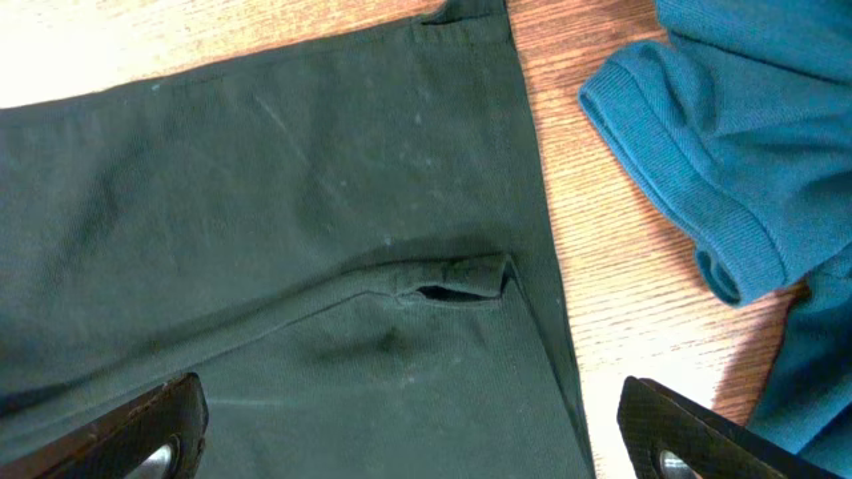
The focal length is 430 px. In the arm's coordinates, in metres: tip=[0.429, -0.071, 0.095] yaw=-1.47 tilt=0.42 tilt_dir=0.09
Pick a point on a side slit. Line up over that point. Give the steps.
Side slit: pixel (458, 282)
Going straight down, the gripper lands at: (421, 311)
Offset right in the image ≈ 0.016 m
Offset up in the image ≈ 0.015 m
Image right, in the arm's axes = (cos(yaw), sin(yaw)) = (cos(-1.47), sin(-1.47)) = (0.101, -0.995)
Image up, in the arm's axes = (-sin(yaw), cos(yaw)) = (0.995, 0.101)
Move = offset right * image right + offset up * image up = 0.016 * (0.101, -0.995) + 0.015 * (0.995, 0.101) = (0.017, -0.014) m
Goal = tip + move = (0.429, -0.071) + (0.017, -0.014) = (0.446, -0.085) m
Length of the move = sqrt(0.017^2 + (-0.014)^2) = 0.022 m
Already lined up (within 0.02 m)? 0.022 >= 0.02, so no
